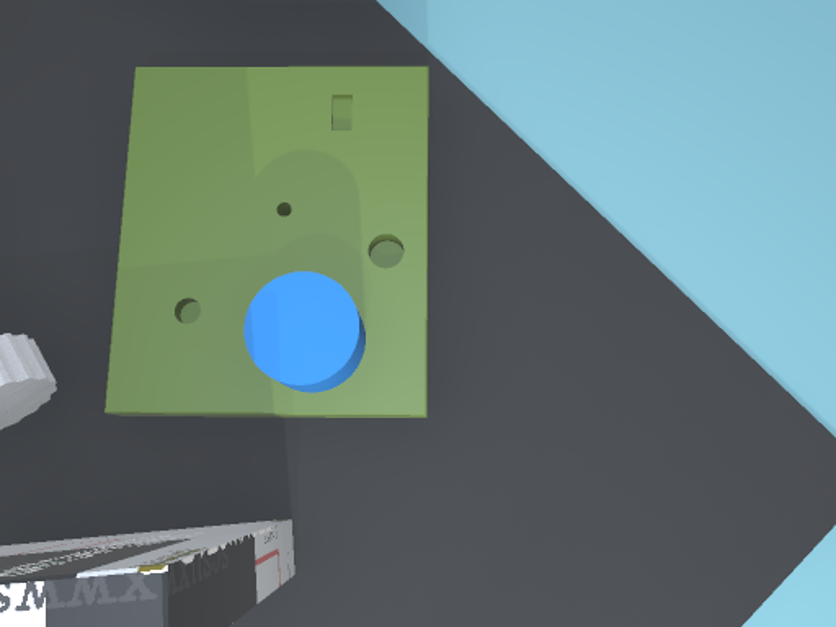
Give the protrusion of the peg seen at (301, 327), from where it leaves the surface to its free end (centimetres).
approximately 2.6 centimeters
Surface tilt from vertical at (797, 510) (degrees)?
approximately 90°
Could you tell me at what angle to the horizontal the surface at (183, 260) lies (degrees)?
approximately 0°
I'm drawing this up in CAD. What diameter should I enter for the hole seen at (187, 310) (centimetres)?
approximately 1.0 centimeters
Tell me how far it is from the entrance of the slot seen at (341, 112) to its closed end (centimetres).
approximately 0.3 centimeters
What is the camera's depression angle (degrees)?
approximately 78°
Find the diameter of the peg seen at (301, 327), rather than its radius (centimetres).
approximately 3.9 centimeters
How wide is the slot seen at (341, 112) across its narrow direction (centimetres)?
approximately 0.8 centimeters
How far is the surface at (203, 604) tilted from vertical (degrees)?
approximately 0°
